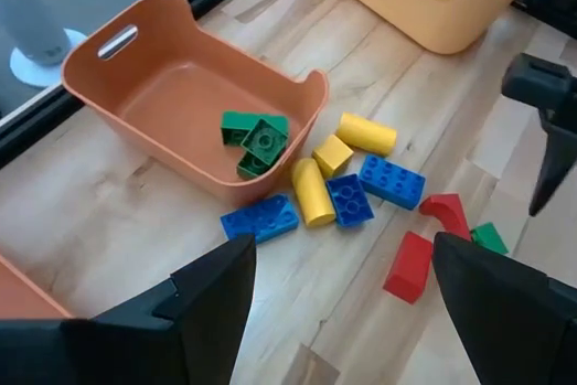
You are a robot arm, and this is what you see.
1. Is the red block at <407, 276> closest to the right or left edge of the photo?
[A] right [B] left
[A] right
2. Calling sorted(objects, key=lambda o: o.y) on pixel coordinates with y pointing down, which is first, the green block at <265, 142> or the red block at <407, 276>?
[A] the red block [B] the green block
[B] the green block
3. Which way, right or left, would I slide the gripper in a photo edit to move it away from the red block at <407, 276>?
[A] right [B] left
[B] left
